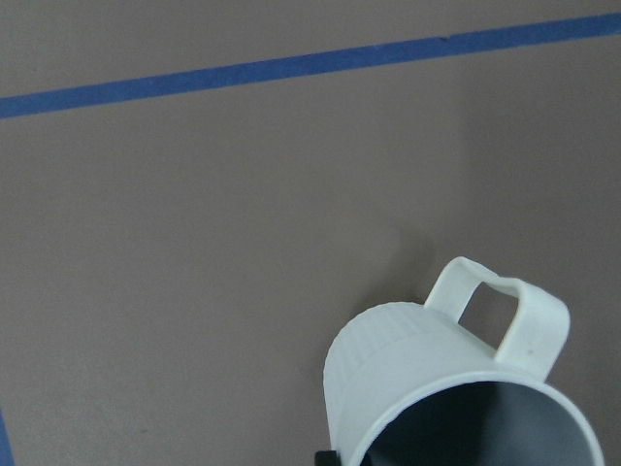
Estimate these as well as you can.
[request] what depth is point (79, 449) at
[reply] 25.1 cm
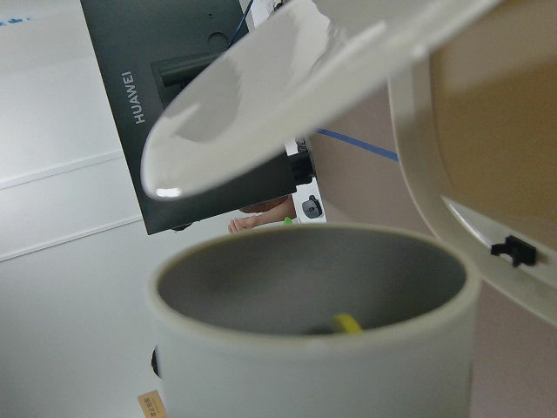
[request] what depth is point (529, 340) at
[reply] 34.6 cm
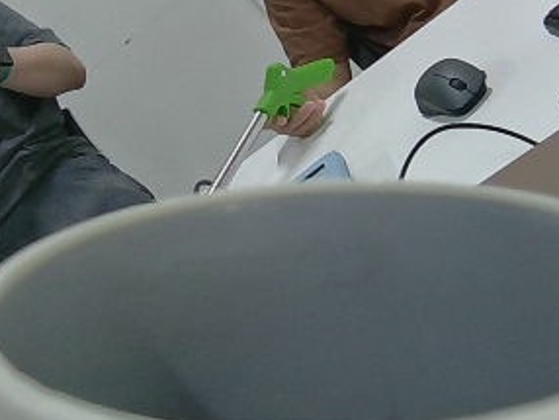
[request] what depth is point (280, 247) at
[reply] 14.2 cm
